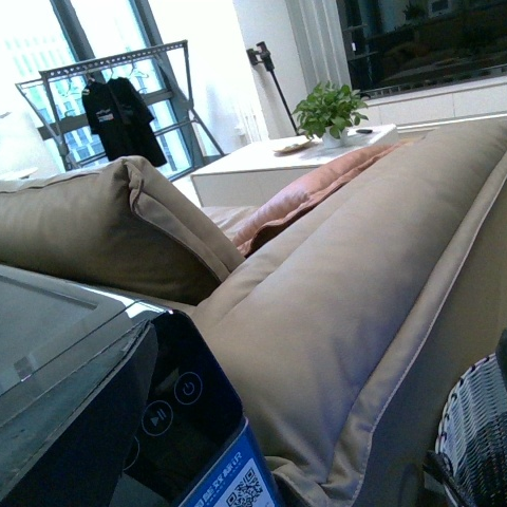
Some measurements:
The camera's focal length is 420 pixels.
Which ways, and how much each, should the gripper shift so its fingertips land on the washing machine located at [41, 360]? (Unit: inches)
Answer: Left 5.7 in, down 3.9 in, forward 3.7 in.
